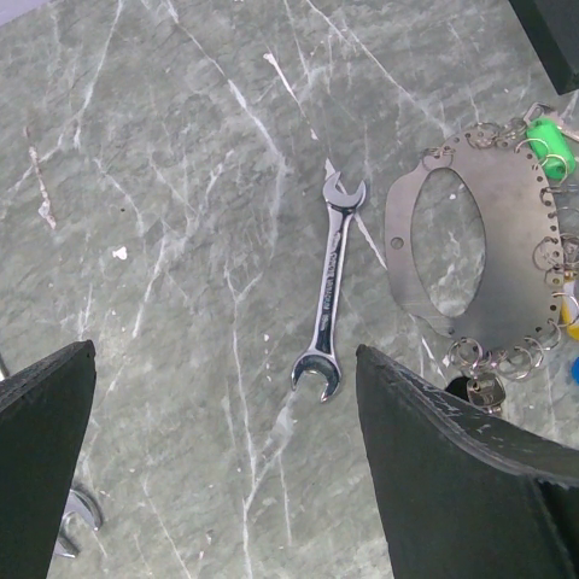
(1) Counting objects from the left edge of the photo, would the silver wrench at (332, 284) be counted before the green-headed key at (553, 139)?
Solution: yes
(2) Measuring horizontal pixel position from the image's left edge, is the silver wrench at (332, 284) farther from that edge than the green-headed key at (553, 139)?
Solution: no
